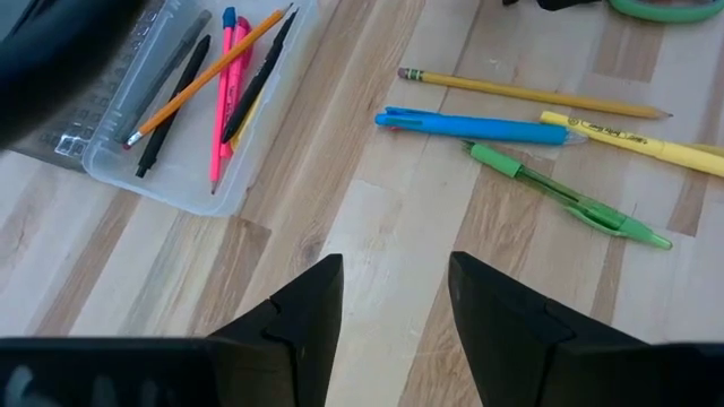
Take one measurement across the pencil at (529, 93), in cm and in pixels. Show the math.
Actual span ~ 19.1 cm
Opposite edges: (398, 73), (668, 116)
Apparent span = sqrt((668 - 398)**2 + (116 - 73)**2) = 273 px
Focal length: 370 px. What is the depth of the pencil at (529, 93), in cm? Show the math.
Distance = focal length * actual span / apparent span = 370 * 19.1 / 273 = 25.9 cm
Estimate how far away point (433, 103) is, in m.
0.284
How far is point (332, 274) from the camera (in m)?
0.090
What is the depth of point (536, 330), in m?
0.062
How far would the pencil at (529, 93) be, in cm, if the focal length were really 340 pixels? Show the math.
Distance = focal length * actual span / apparent span = 340 * 19.1 / 273 = 23.8 cm
